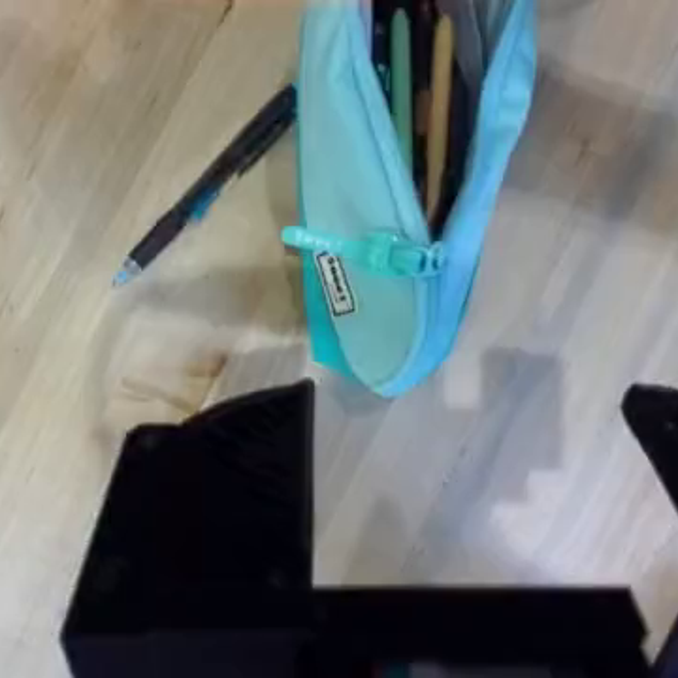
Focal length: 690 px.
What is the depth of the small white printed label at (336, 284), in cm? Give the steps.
True size ≈ 3.1 cm
Edges: (327, 252), (345, 314)
Apparent size = sqrt((345 - 327)^2 + (314 - 252)^2) = 65 px
Depth = focal length * true size / apparent size = 690 * 3.1 / 65 = 32.9 cm
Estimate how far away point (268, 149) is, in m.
0.377
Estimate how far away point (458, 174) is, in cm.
34.5
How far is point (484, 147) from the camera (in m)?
0.299
